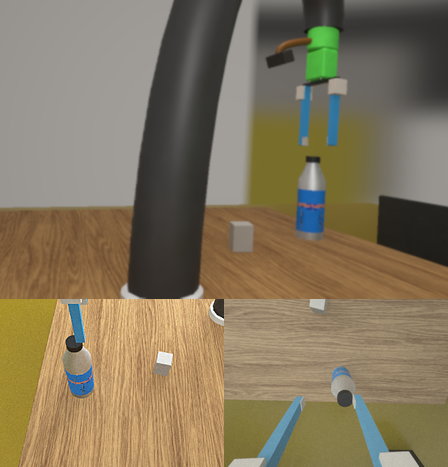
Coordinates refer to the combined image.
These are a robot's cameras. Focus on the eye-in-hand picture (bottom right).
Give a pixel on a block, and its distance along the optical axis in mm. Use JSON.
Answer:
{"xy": [319, 305], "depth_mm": 244}

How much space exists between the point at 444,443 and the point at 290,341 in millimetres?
2016

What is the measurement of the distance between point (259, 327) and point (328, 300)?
0.208 metres

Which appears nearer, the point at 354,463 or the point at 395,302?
the point at 395,302

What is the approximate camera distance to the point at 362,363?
340mm

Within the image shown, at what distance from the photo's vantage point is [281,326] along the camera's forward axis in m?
0.300

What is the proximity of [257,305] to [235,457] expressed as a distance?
195.5cm

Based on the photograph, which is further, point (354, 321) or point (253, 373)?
point (253, 373)

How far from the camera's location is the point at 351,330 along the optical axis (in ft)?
1.003

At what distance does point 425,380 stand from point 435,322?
17.5cm

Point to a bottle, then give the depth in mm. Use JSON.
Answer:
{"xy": [342, 386], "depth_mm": 214}

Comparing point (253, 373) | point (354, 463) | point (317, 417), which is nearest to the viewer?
point (253, 373)

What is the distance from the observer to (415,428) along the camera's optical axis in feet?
4.076

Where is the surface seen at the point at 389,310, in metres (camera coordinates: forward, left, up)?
(0.289, -0.146, 0.198)

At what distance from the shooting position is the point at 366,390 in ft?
1.226

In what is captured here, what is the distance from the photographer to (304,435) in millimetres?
1265

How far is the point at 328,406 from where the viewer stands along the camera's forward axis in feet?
3.695

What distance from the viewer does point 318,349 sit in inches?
12.74

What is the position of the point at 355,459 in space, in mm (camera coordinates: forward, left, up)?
(1425, -265, -1025)
